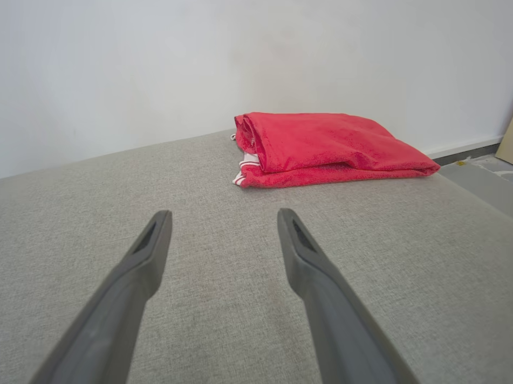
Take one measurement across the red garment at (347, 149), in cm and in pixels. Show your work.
Actual size ≈ 20.2 cm
Edge pixels: (243, 149), (417, 149)
Apparent size = 417 - 243 = 174 px
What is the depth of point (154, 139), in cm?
61.3
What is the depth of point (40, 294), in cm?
19.8
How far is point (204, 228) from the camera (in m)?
0.238
